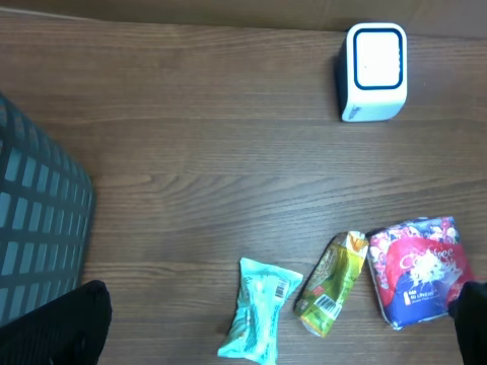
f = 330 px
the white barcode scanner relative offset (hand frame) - right by 0.13 m, up by 0.02 m and forward by 0.42 m
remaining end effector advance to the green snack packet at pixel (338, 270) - 0.26 m
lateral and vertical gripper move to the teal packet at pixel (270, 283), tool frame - left by 0.01 m and down by 0.23 m
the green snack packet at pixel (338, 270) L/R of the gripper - right
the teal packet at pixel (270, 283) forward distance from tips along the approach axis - 0.26 m
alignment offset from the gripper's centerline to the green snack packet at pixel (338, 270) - right by 0.08 m and down by 0.21 m
